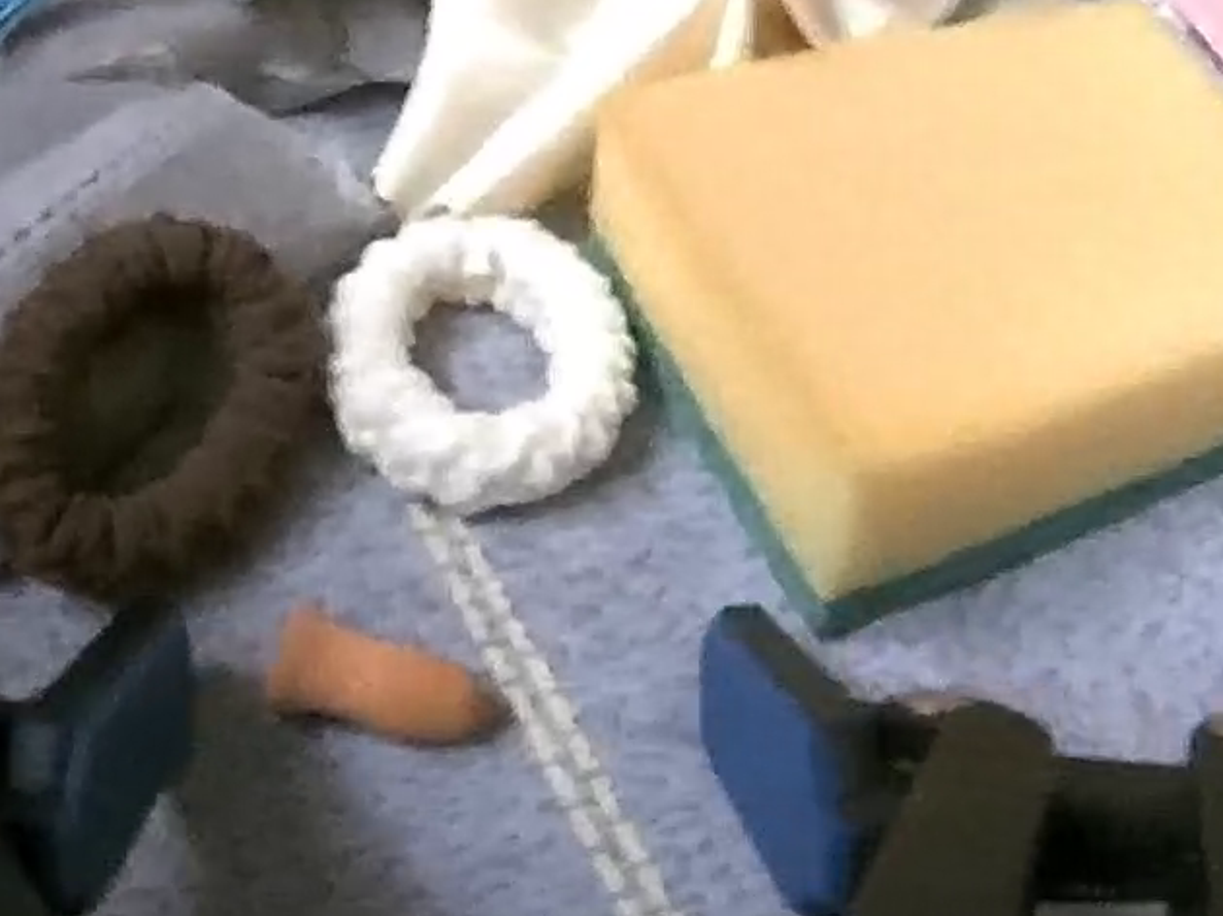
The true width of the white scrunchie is 0.039 meters.
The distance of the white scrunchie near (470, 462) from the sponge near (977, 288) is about 0.065 meters.
